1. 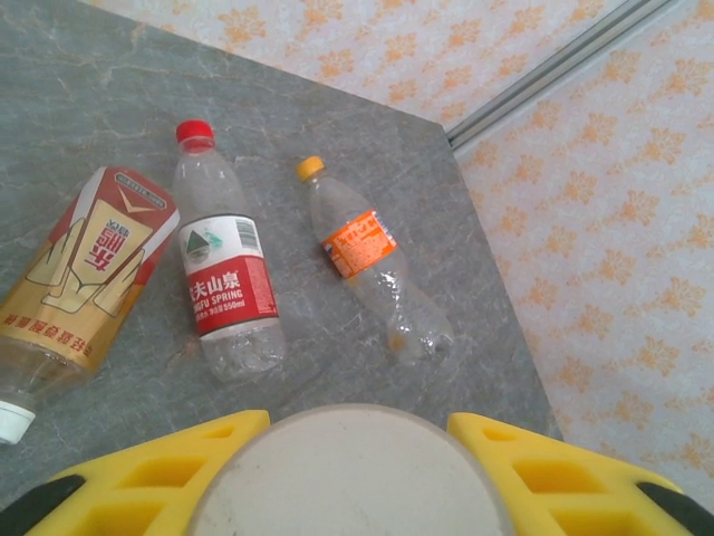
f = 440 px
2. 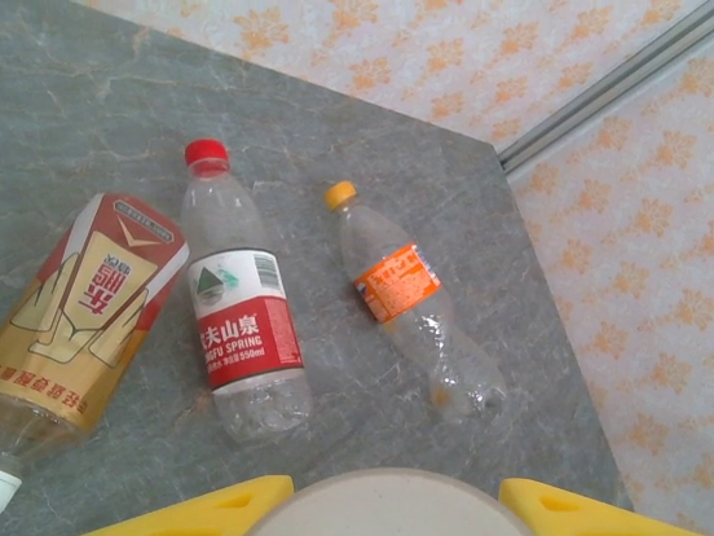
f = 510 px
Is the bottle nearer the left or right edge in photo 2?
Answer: left
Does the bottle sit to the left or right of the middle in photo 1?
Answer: left
